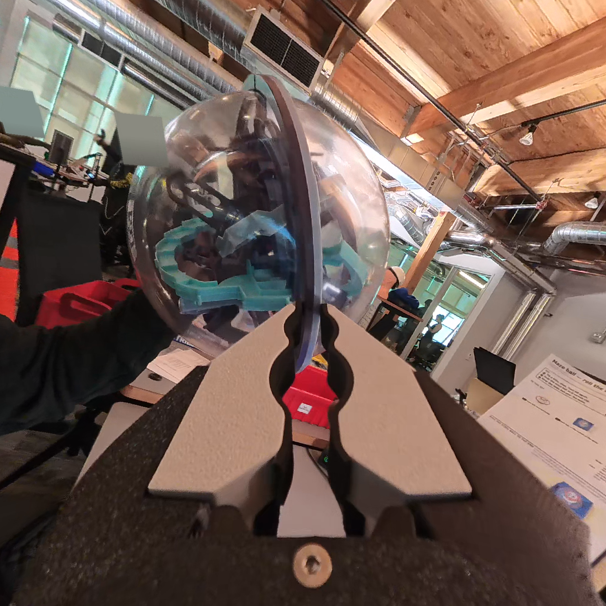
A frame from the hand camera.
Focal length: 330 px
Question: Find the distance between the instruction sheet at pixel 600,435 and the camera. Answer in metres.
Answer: approx. 0.56 m

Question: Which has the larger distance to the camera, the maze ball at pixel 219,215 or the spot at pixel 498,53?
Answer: the spot at pixel 498,53

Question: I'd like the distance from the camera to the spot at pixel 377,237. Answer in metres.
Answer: approx. 0.17 m

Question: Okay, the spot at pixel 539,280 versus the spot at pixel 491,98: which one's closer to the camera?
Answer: the spot at pixel 491,98

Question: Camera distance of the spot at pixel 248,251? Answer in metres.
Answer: approx. 0.15 m

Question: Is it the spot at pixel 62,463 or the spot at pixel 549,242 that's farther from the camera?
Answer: the spot at pixel 549,242

